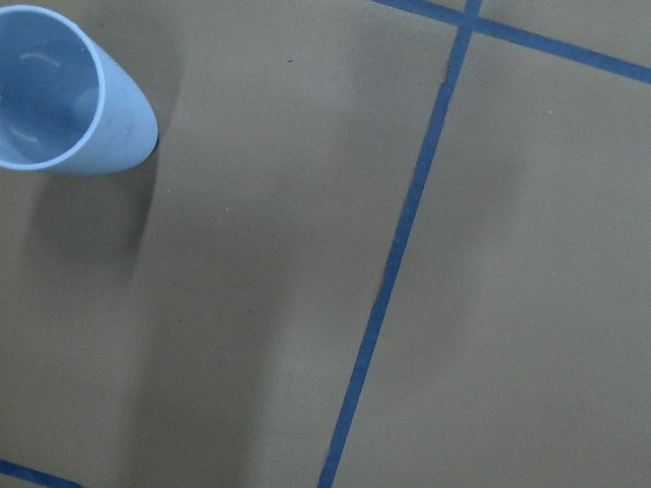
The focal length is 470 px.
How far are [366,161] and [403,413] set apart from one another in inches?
7.06

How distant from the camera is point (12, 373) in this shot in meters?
0.33

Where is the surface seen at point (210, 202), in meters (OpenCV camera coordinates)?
(-0.081, -0.028, 0.328)

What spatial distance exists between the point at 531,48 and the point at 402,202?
0.14 metres

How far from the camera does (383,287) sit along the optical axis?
1.080ft

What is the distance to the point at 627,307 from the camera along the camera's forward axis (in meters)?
0.33

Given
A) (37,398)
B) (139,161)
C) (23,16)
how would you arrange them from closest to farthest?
(23,16) → (139,161) → (37,398)

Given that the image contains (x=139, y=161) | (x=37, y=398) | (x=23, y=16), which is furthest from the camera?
(x=37, y=398)

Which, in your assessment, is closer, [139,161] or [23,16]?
[23,16]

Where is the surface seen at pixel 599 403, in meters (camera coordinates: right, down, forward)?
(0.192, 0.113, 0.331)

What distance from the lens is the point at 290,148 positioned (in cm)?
32.6

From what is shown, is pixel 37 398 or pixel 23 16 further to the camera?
pixel 37 398

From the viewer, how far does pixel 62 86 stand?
28.3 cm

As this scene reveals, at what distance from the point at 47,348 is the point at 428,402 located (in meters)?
0.27

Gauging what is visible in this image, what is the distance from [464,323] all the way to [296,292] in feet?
0.39

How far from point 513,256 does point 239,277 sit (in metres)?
0.19

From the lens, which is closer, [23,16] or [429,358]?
[23,16]

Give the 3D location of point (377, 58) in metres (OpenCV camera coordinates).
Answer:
(0.035, -0.126, 0.322)

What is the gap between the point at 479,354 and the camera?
330 mm

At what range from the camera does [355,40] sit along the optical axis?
0.32m

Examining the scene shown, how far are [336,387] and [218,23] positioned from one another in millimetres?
266

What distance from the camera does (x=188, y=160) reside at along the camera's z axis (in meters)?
0.33

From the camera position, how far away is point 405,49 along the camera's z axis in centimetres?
32.2
